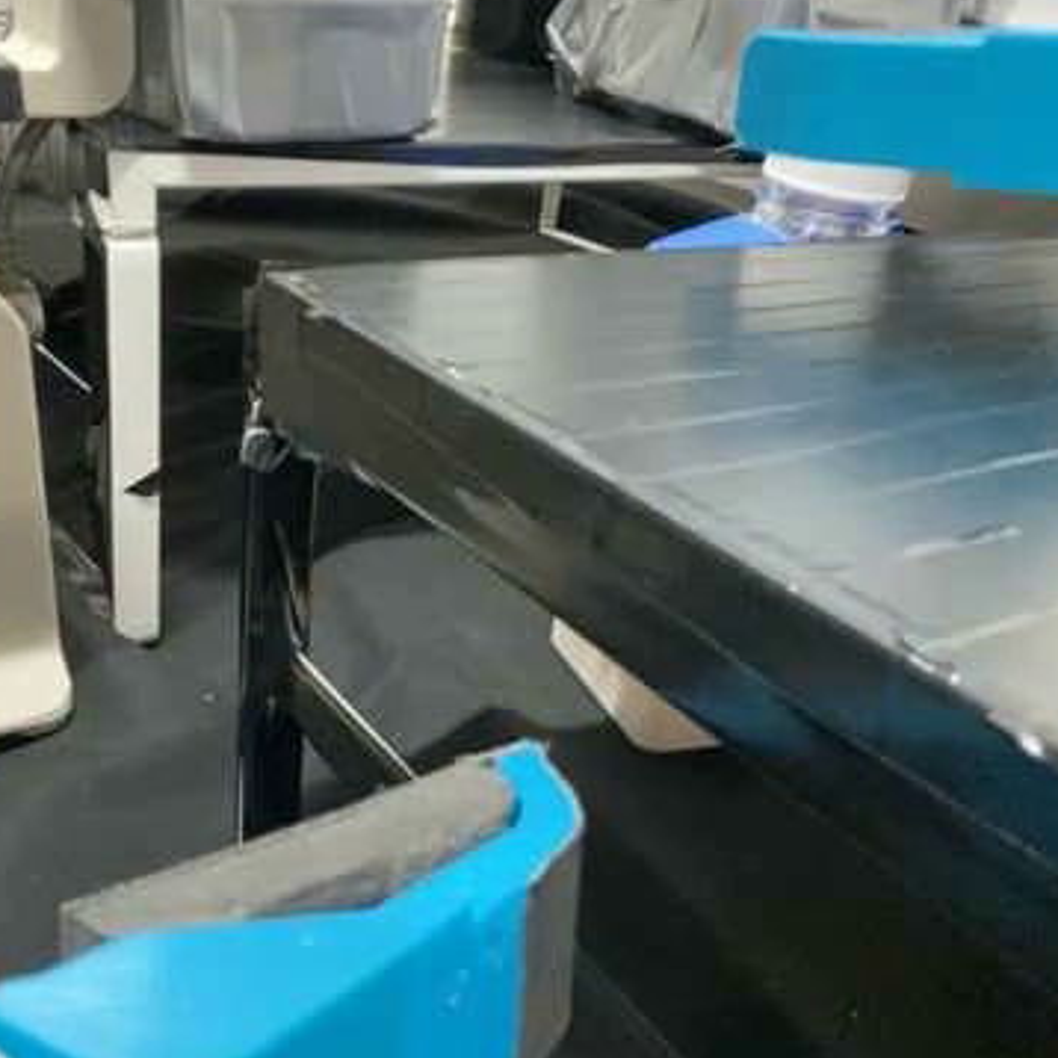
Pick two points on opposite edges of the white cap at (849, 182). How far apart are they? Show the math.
Actual size ≈ 3.7 cm
Opposite edges: (762, 172), (906, 189)
Size in the image = √((906 − 762)² + (189 − 172)²) = 145 px
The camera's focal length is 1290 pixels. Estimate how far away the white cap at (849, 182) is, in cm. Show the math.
Distance from the camera = focal length × actual size ÷ size in the image = 1290 × 3.7 ÷ 145 = 32.9 cm
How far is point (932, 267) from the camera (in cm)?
31.4
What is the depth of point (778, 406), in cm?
21.4
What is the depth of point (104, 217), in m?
0.365
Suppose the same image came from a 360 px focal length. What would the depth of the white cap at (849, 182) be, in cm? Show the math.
Distance from the camera = focal length × actual size ÷ size in the image = 360 × 3.7 ÷ 145 = 9.2 cm
